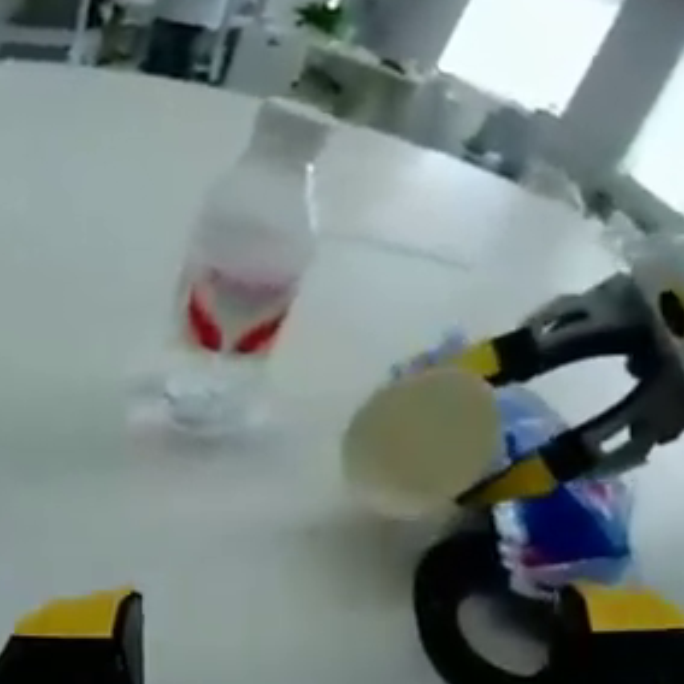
Q: As a shutter curtain closes across the frame starting from the left, which is hidden last, the paper cup or the bottle near (254, 232)?
[A] the paper cup
[B] the bottle
A: [A]
Q: Suppose a pointer is wrongly resting on the paper cup instead of the bottle near (254, 232). To fix it, should it slide right or left in the picture?
[A] right
[B] left
A: [B]
Q: If a scanner read this picture from top to bottom, which of the paper cup or the bottle near (254, 232) would get scanned last?
[A] the paper cup
[B] the bottle
A: [A]
